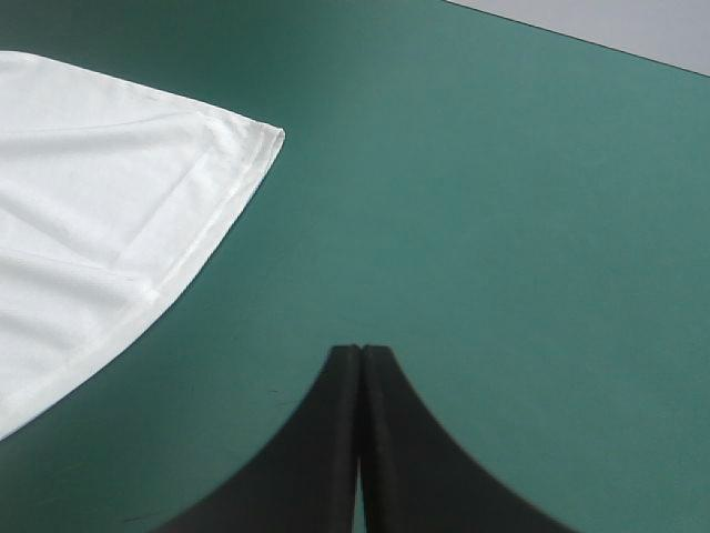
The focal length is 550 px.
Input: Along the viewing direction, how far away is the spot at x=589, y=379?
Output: 15.9 inches.
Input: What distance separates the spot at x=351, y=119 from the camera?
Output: 19.3 inches.
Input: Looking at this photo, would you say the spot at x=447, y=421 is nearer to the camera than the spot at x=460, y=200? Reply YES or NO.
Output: YES.
